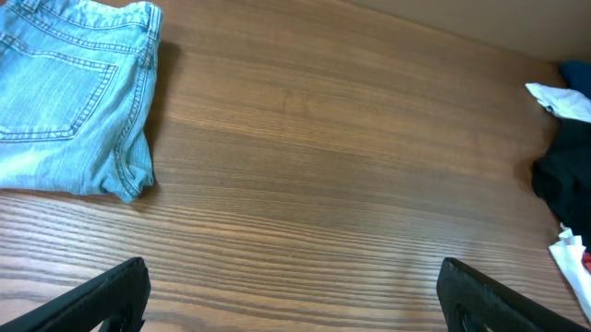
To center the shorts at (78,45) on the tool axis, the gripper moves 0.277 m to the left and 0.045 m up.
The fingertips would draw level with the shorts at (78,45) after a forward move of 0.336 m.
